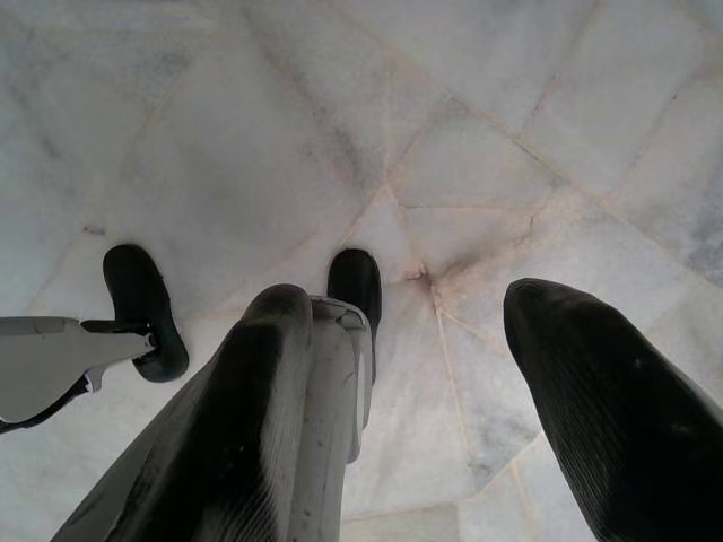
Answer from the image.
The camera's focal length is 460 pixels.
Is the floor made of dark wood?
No, it's pale stone
how far away is the surface at (223, 160) from the surface at (479, 522)
Report lengths in mm.
618 millimetres
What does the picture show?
A downward view of a pale, irregularly pieced stone floor with dark gripper fingers in front and two black, foot-like ends of grey legs resting on it.
How far does the surface at (223, 160) lie from the point of view of this shot, in mm?
Roughly 620 millimetres.
what is distance of the floor tiles at (284, 124) to the camera
Report lengths in mm.
613 millimetres, roughly.
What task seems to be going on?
No clear task; gripper over bare floor
Distance between the floor tiles at (284, 124) and the surface at (493, 364) please
Report lengths in mm.
Estimated: 432 millimetres.
